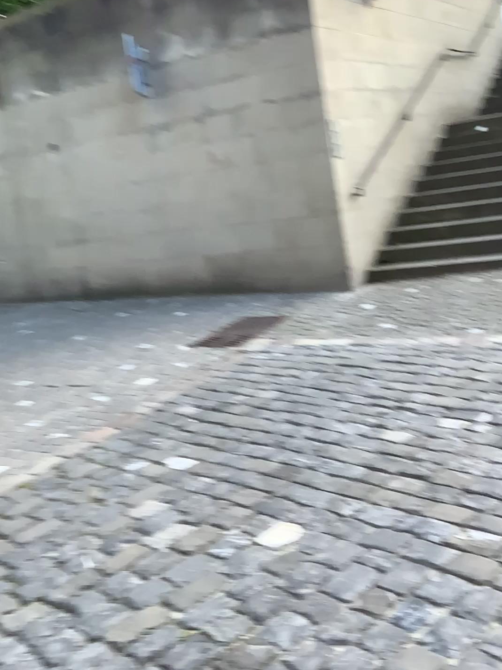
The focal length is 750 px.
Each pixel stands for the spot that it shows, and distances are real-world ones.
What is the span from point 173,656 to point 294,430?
1.76 metres

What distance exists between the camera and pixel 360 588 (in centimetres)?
231

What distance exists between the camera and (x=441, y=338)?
498 cm

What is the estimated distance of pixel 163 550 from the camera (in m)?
2.77

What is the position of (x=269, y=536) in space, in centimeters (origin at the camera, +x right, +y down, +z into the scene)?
(7, 72, 275)

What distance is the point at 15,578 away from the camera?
2755 mm

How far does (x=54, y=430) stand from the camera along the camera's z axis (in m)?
4.41

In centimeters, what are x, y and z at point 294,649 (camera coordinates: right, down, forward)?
(12, 85, 209)

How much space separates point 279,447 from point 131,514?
2.69 feet

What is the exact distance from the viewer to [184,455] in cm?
372

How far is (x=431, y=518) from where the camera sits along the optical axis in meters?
2.66

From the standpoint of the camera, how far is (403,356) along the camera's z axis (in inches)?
186

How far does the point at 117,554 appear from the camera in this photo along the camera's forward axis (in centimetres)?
280

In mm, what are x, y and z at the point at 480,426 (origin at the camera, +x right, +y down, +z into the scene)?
(1031, 411, 3402)
